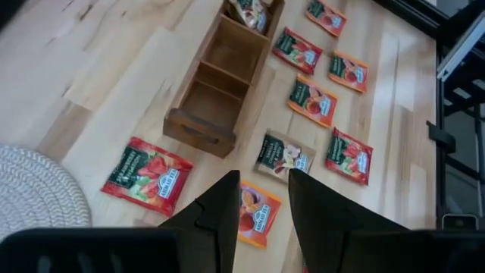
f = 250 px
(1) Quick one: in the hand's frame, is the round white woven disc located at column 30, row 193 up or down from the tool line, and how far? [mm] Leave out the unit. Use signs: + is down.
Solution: +68
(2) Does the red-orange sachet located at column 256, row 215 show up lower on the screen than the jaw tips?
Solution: yes
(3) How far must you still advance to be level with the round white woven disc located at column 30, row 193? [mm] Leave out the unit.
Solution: 95
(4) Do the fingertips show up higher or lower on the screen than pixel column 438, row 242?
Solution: higher
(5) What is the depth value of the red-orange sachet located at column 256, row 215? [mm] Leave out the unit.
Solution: 288
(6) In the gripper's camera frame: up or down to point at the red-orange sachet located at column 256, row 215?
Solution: down
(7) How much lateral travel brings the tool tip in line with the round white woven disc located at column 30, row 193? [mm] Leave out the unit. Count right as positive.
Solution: -206
